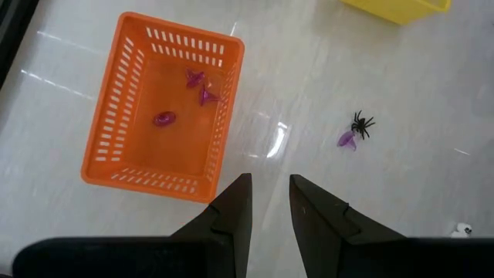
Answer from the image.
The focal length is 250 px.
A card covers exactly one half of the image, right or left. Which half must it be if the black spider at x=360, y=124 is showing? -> Left
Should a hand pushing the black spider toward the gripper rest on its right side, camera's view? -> Yes
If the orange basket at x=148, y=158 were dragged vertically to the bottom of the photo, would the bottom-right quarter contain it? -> No
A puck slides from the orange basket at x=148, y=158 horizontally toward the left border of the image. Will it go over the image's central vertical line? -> No
